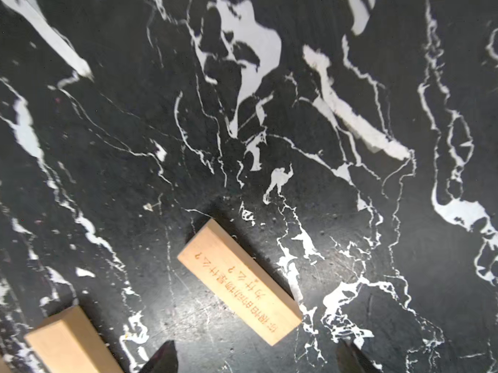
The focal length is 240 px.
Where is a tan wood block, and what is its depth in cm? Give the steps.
Position in the image: (213, 255)
Edge pixels: (193, 237), (291, 330)
Size in pixels = √((291 − 193)² + (330 − 237)²) = 135 px
True size ≈ 7.5 cm
Distance from the camera = focal length × true size ÷ size in pixels = 240 × 7.5 ÷ 135 = 13.3 cm
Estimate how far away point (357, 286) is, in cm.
15.0
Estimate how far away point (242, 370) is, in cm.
16.8
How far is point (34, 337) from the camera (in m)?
0.148
